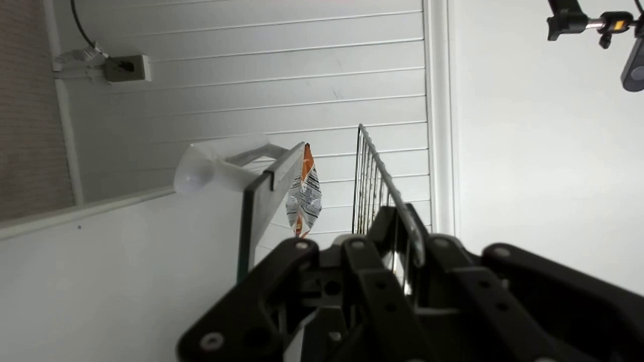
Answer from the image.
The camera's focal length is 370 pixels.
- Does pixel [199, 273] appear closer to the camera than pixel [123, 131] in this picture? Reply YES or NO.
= YES.
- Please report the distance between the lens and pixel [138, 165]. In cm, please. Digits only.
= 118.6
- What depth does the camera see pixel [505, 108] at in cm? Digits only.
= 113.3
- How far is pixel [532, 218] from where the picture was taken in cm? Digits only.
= 116.0
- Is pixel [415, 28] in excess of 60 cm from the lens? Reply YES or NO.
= YES.
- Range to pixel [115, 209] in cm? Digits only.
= 14.7
